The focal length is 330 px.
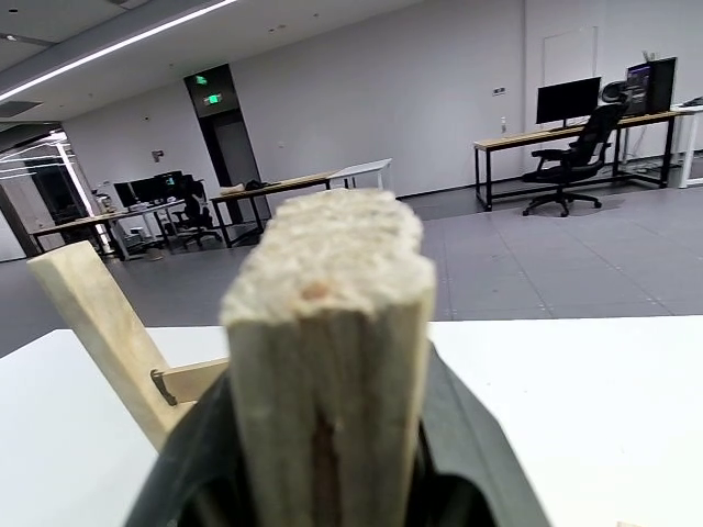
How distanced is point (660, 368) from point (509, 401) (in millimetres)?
133

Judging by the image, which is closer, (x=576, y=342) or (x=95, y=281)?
(x=95, y=281)

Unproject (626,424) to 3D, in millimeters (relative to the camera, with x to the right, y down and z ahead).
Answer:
(213, 101, 251)

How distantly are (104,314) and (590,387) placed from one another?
0.370 meters

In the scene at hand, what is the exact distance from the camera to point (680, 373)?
277 mm

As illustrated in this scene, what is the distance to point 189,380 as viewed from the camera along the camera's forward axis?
0.212 m

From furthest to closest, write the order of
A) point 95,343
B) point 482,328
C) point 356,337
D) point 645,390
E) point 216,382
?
point 482,328 → point 645,390 → point 95,343 → point 216,382 → point 356,337

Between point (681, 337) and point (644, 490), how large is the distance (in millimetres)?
180

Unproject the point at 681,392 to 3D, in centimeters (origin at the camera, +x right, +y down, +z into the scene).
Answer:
(26.8, 8.0, 26.2)

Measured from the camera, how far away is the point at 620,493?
0.210 metres

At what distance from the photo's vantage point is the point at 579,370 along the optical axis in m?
0.305

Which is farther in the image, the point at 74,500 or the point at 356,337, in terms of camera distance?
the point at 74,500

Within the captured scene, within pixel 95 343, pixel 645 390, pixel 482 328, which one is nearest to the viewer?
pixel 95 343

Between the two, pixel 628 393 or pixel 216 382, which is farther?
pixel 628 393

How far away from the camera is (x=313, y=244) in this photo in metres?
0.066

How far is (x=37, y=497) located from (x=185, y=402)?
242mm

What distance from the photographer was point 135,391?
0.200m

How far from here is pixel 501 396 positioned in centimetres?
29.8

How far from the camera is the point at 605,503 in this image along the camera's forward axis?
208mm

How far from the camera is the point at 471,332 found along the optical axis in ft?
1.250

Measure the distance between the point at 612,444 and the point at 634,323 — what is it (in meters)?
0.160

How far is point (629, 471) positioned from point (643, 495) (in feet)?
0.060

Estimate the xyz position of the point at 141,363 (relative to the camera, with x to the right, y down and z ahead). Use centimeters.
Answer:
(-12.7, 4.5, 20.7)
